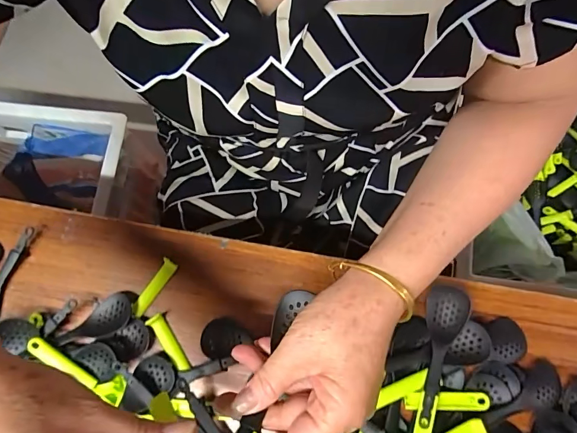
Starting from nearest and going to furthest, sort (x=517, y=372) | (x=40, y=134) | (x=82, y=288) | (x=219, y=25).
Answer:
1. (x=219, y=25)
2. (x=517, y=372)
3. (x=82, y=288)
4. (x=40, y=134)

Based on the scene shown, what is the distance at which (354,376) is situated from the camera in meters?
0.23

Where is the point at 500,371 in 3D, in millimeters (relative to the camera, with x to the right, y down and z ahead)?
(203, 149, 373)

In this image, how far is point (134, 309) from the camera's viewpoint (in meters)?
0.41

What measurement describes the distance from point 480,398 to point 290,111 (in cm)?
31.8

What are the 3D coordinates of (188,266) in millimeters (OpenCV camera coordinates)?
(-108, 54, 421)

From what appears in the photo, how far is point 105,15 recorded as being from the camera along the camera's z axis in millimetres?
236

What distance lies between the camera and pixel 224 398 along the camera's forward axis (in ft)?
0.92

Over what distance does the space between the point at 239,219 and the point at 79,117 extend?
0.39 metres

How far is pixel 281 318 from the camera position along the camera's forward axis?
30.5cm

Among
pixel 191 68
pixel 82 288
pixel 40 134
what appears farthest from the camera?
pixel 40 134

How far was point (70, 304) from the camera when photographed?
1.301 feet

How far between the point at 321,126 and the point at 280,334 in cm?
16.4

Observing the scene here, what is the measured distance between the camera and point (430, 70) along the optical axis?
0.853 ft

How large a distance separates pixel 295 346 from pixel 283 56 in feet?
0.62

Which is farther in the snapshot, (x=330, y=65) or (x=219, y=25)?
(x=330, y=65)

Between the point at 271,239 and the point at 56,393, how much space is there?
0.38m

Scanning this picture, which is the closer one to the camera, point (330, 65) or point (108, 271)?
point (330, 65)

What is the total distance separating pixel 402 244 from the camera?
0.27m

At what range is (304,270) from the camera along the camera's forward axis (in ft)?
1.36

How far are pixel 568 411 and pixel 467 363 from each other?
10.7 cm

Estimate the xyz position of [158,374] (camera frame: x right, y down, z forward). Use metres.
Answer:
(-0.131, 0.159, 0.391)

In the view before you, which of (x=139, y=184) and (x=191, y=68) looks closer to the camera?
(x=191, y=68)
